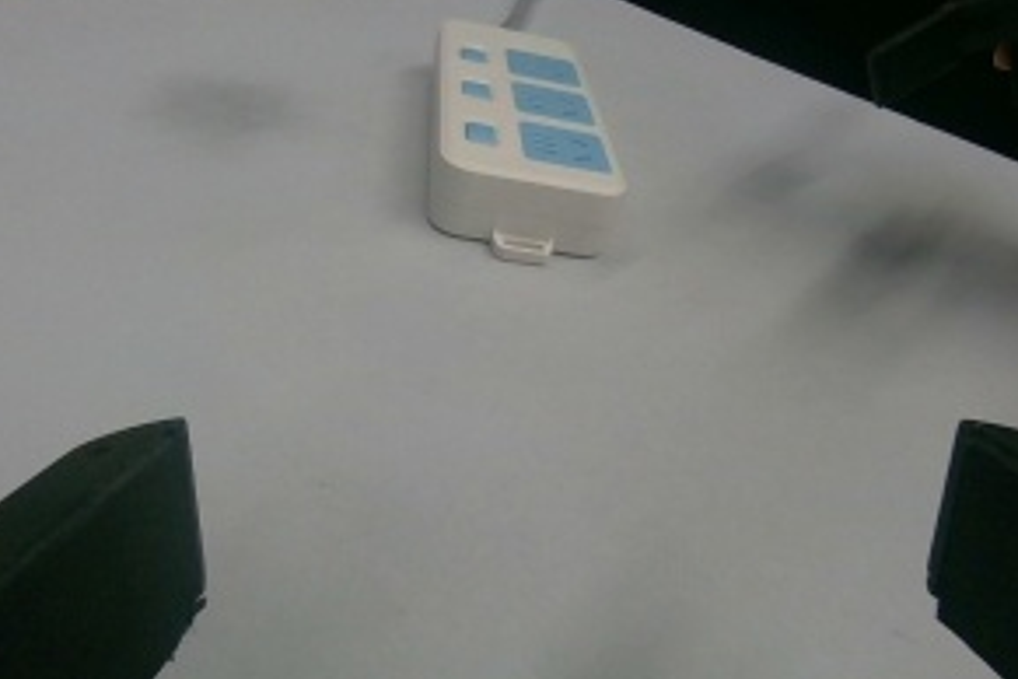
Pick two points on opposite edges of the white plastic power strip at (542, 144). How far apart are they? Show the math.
True size ≈ 7.2 cm
Edge pixels: (432, 137), (610, 149)
Apparent size = √((610 - 432)² + (149 - 137)²) = 178 px
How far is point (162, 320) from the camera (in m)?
0.222
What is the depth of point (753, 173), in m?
0.389
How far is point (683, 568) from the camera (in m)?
0.195
